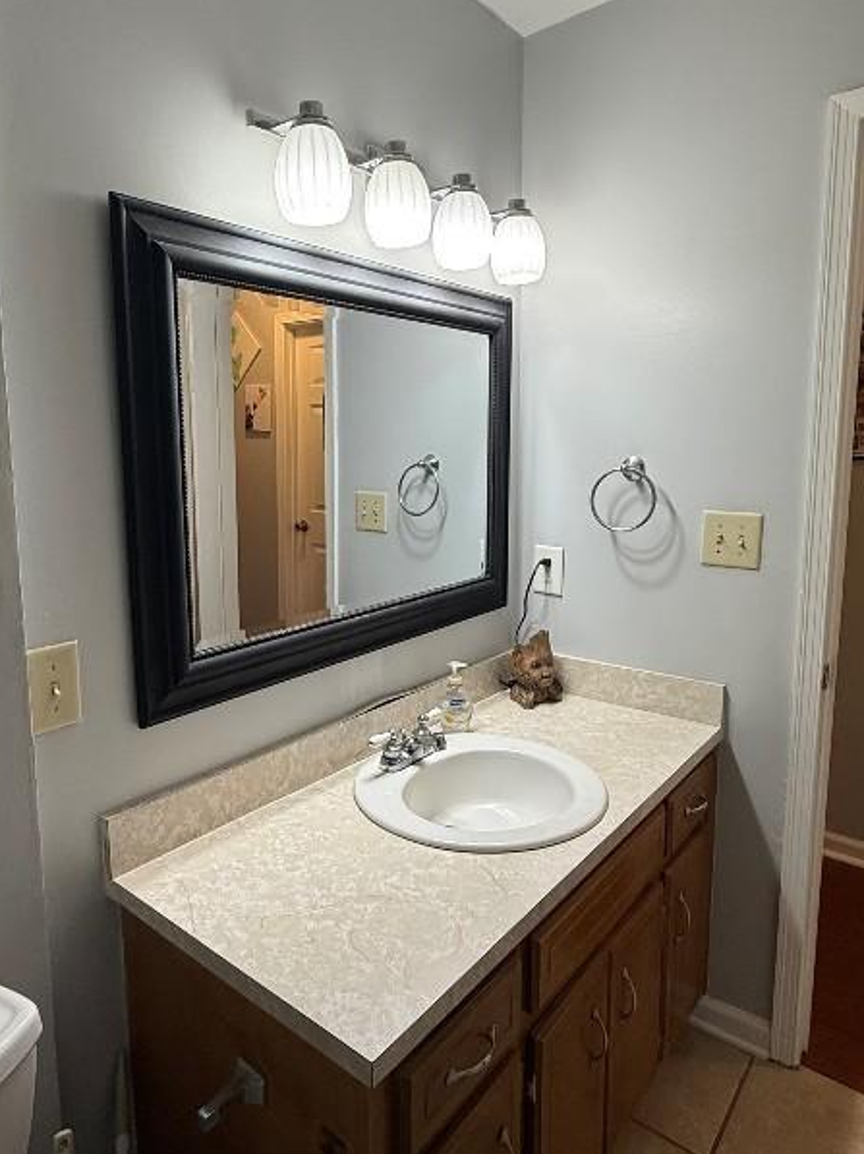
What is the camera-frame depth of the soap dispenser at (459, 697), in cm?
161.6
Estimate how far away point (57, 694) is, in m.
1.03
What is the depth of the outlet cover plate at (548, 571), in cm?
191.0
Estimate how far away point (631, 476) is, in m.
1.74
